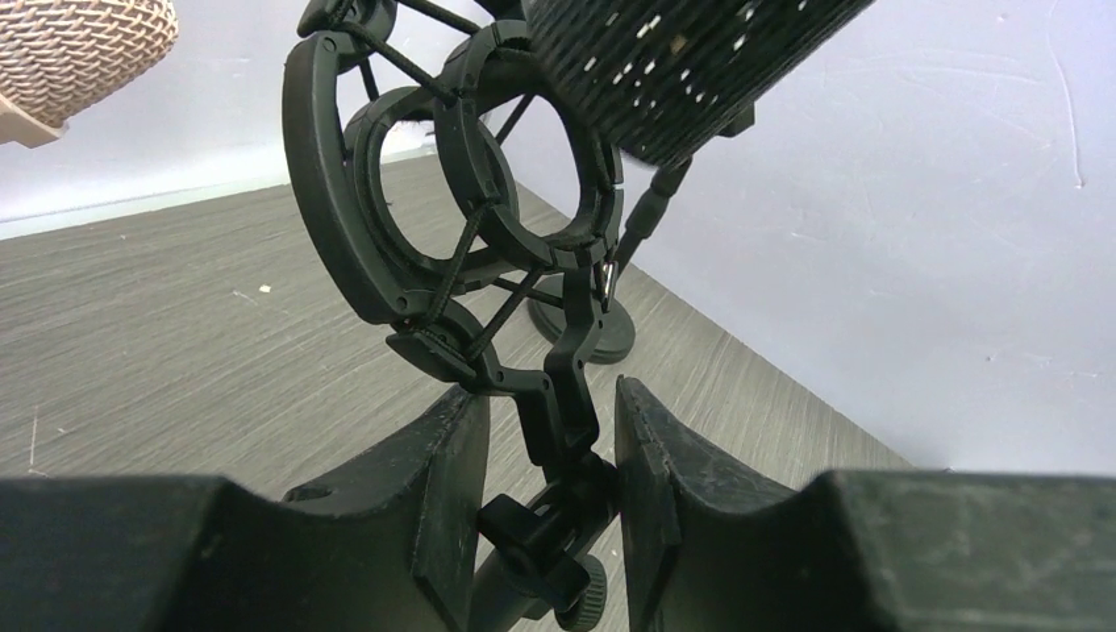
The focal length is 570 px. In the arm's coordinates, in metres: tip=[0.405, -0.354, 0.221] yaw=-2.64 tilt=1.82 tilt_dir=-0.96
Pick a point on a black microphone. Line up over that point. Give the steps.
Black microphone: at (661, 66)
Where the gripper would land: (548, 387)
Gap right in the picture ≈ -0.016 m, after correcting for the viewing angle (in raw pixels, the point is right of the landing spot)
Gap up in the picture ≈ -0.020 m, after correcting for the viewing angle (in raw pixels, the point is above the landing spot)
Picture right, in the arm's axes = (cos(yaw), sin(yaw)) = (cos(-2.64), sin(-2.64)) = (-0.877, -0.481)
Picture up, in the arm's axes = (-sin(yaw), cos(yaw)) = (0.481, -0.877)
Move = gap right × picture right + gap up × picture up = -0.016 × (-0.877, -0.481) + (-0.020) × (0.481, -0.877) = (0.004, 0.025) m
Target = tip + move = (0.405, -0.354) + (0.004, 0.025) = (0.409, -0.329) m
Length of the move = √(0.004² + 0.025²) = 0.025 m
Lined up to begin with (within 0.02 m)? 0.025 ≥ 0.02, so no
